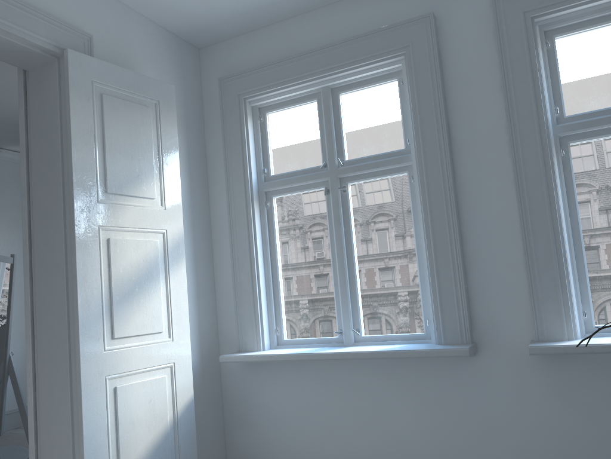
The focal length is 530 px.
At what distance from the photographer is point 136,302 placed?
269cm

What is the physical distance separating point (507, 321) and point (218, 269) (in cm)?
180

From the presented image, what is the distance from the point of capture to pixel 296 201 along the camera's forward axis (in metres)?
3.35

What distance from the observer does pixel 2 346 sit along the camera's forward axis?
130 inches

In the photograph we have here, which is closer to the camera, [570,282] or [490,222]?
[570,282]

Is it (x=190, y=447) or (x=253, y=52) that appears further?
(x=253, y=52)

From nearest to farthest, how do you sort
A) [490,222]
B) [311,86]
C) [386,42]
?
[490,222] → [386,42] → [311,86]

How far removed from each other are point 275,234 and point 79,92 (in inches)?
54.8

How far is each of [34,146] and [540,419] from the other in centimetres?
283

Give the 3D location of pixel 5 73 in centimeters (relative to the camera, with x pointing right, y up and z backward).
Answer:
(-214, 118, -378)

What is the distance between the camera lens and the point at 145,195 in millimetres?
2826

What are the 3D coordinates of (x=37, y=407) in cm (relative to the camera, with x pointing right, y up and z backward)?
(-129, -80, -254)

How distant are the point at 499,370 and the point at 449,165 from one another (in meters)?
1.08

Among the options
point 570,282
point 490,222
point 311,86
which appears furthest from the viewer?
point 311,86

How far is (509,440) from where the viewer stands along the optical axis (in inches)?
104

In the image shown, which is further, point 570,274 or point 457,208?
point 457,208

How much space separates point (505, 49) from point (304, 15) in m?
1.26

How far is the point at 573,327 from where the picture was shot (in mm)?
2514

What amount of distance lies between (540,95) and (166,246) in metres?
2.08

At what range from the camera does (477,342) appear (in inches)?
108

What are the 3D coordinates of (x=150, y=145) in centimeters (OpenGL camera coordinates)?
(-85, 51, -289)

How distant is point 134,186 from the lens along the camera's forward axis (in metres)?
2.77

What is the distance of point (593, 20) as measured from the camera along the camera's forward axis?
8.64ft
